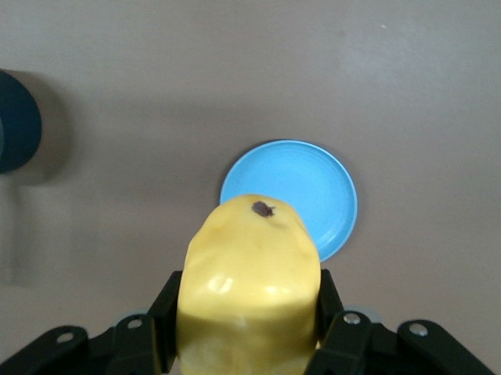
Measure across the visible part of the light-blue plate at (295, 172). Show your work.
Physical size ≈ 19.1 cm
Edge pixels: (240, 158), (354, 223)
Apparent size = sqrt((354 - 240)^2 + (223 - 158)^2) = 131 px
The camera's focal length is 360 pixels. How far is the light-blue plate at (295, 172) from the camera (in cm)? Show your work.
Depth = focal length * physical size / apparent size = 360 * 19.1 / 131 = 52.5 cm
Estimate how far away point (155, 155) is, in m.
0.534
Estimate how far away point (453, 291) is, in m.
0.555
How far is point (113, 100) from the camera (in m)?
0.519
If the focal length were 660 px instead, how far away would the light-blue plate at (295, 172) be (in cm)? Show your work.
Depth = focal length * physical size / apparent size = 660 * 19.1 / 131 = 96.2 cm
